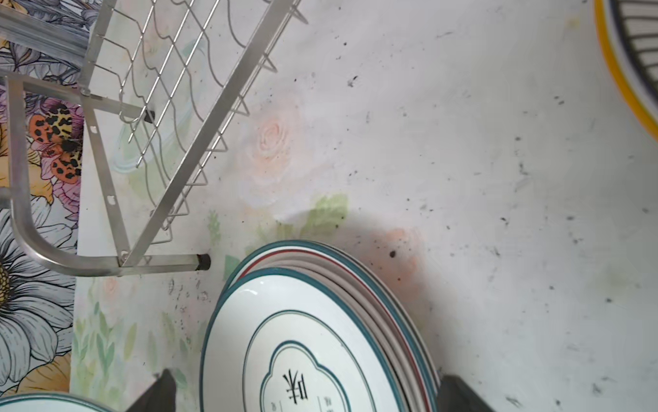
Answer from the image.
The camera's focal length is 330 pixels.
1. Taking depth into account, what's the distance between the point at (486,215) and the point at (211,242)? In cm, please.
~26.0 cm
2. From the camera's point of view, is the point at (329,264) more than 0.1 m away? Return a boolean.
true
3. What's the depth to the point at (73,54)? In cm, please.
~66.0 cm
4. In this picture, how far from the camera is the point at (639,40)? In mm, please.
~111 mm
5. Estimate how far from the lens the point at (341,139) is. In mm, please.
~244 mm
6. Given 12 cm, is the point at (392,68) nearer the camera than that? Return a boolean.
false
